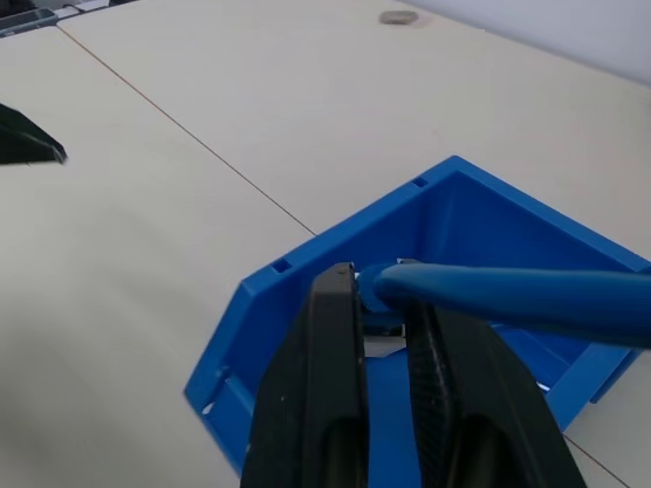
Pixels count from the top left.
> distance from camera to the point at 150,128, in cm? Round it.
42 centimetres
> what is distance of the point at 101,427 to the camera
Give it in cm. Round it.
23 centimetres
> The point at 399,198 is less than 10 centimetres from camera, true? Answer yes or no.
no
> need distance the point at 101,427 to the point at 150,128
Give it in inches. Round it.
11 inches
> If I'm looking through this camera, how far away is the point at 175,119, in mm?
434 millimetres
